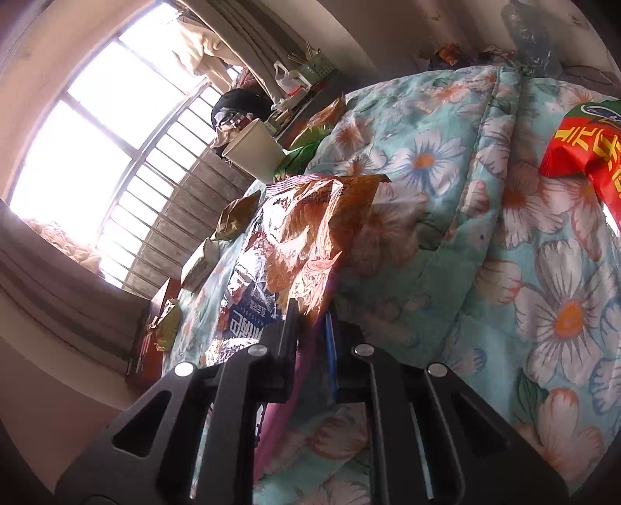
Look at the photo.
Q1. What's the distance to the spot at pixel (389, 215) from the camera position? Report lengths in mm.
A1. 148 mm

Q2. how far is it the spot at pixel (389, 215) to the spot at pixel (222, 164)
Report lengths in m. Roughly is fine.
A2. 2.17 m

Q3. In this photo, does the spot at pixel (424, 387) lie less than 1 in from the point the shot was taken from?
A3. no

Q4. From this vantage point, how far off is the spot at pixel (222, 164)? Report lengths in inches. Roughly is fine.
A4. 78 in

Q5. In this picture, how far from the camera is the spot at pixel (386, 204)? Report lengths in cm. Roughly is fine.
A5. 15 cm

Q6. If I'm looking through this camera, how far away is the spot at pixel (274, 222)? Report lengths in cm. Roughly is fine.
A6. 17 cm

